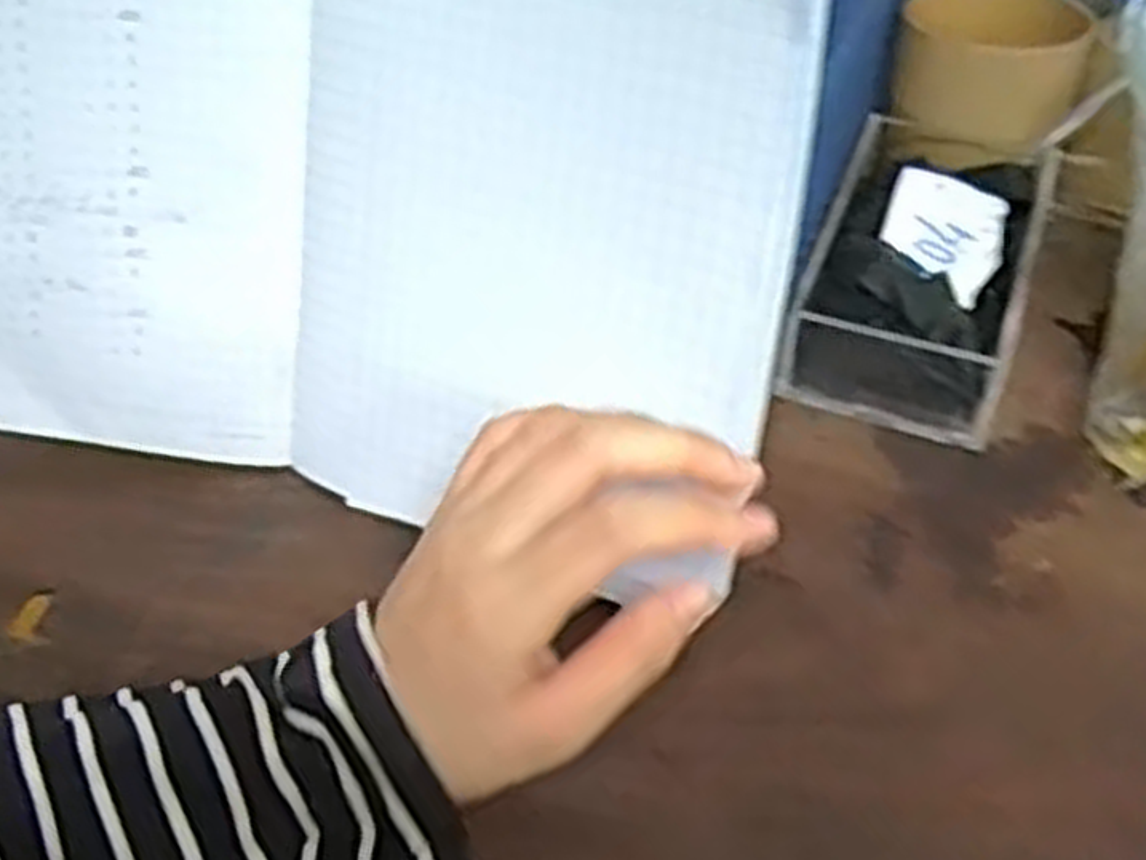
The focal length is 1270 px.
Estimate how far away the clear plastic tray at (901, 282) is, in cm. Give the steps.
Opposite edges: (1044, 150), (969, 451)
Real span: about 12.9 cm
Span in the image = sqrt((1044 - 969)^2 + (451 - 150)^2) = 310 px
Distance from the camera = focal length * real span / span in the image = 1270 * 12.9 / 310 = 52.8 cm
